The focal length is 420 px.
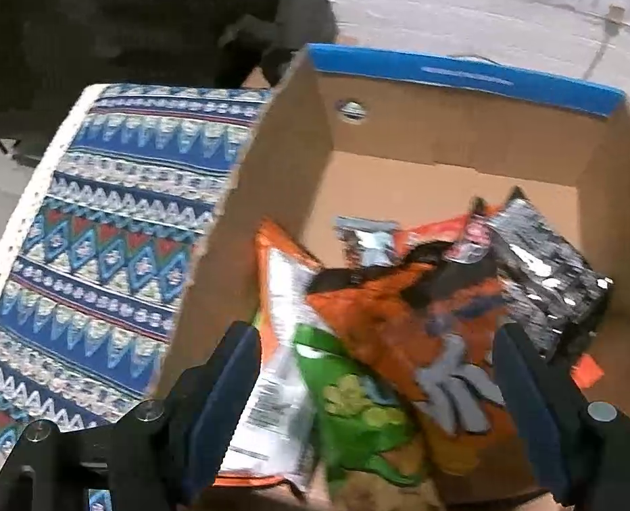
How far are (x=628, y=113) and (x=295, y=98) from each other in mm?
222

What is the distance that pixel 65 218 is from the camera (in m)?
0.36

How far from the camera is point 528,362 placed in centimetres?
8.5

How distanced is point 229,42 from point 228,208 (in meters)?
0.61

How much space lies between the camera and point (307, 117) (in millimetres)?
288

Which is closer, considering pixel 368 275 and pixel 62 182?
pixel 368 275

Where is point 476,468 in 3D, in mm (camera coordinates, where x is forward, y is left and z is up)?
(158, -68, -98)

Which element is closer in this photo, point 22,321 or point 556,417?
point 556,417

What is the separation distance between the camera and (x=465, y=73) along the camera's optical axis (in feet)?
0.79

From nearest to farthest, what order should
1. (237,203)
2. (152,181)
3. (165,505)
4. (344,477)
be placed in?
1. (165,505)
2. (344,477)
3. (237,203)
4. (152,181)

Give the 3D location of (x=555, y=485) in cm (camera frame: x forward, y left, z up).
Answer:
(6.2, -4.4, -4.7)

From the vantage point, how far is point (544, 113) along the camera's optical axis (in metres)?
0.24

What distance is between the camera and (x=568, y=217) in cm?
28.9

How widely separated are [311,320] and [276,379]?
0.04 m

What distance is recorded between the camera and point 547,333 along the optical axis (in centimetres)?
20.2

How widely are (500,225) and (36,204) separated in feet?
1.42

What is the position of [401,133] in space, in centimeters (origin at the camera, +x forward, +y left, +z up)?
(31.2, -6.7, 9.5)

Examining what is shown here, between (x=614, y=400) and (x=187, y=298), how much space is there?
23.2 centimetres

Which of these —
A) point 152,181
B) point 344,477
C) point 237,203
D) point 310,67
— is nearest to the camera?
point 344,477

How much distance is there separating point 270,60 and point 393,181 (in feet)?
1.69

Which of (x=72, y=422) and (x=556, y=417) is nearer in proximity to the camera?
(x=556, y=417)

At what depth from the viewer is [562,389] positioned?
0.244 ft

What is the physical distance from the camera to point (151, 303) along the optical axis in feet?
1.07
